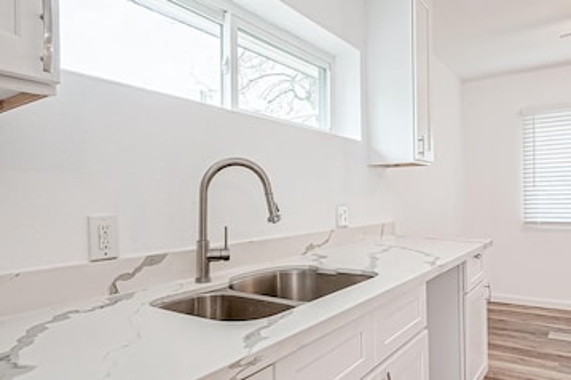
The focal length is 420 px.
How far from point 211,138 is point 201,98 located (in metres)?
0.26

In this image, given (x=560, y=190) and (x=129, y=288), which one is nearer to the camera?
(x=129, y=288)

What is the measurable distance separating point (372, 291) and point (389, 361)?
10.6 inches

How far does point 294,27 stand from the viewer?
2180 millimetres

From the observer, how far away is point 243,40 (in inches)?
77.8

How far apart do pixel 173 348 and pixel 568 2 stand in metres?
3.12

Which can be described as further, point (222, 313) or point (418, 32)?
point (418, 32)

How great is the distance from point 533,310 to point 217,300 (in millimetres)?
3773

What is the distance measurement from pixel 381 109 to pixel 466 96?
7.90ft

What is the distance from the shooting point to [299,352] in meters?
0.87

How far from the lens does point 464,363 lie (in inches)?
81.2

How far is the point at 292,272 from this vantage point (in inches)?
64.9

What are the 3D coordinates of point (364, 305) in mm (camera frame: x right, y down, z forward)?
(212, 305, 1088)

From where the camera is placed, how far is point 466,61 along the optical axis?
383cm

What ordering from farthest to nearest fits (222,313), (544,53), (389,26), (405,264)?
1. (544,53)
2. (389,26)
3. (405,264)
4. (222,313)

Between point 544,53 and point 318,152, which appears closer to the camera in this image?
point 318,152

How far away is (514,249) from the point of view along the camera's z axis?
4.16m

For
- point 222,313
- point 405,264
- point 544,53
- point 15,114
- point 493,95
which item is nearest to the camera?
point 15,114

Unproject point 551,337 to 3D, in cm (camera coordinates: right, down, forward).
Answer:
(211, 117, 316)

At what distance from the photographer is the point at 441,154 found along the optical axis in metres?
3.91

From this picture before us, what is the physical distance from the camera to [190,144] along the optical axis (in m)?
1.50

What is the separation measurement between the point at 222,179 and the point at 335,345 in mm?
830

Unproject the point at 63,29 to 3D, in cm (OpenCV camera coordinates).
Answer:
(-66, -48, 133)
